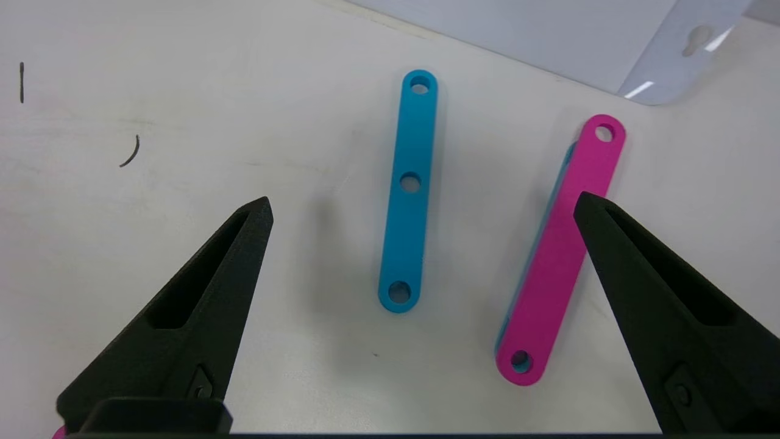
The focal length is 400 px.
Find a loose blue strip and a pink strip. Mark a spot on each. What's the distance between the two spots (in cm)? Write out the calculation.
Loose blue strip: at (405, 231), depth ≈ 17.7 cm
Pink strip: at (563, 250), depth ≈ 17.2 cm
Difference across the image ≈ 6.9 cm
Depth difference = 17.7 − 17.2 = 0.5 cm
Straight-line distance = √(difference across the image² + depth difference²) = √(6.9² + 0.5²) = 6.9 cm
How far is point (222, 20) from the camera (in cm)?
20.9
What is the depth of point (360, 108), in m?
0.199
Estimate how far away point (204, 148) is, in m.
0.193
